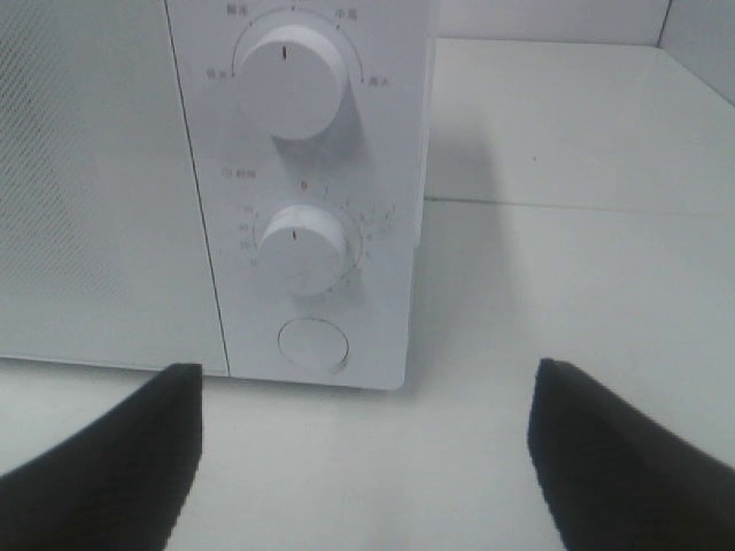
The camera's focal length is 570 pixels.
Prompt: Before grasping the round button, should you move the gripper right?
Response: No

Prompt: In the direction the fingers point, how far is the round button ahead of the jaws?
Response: 5.9 in

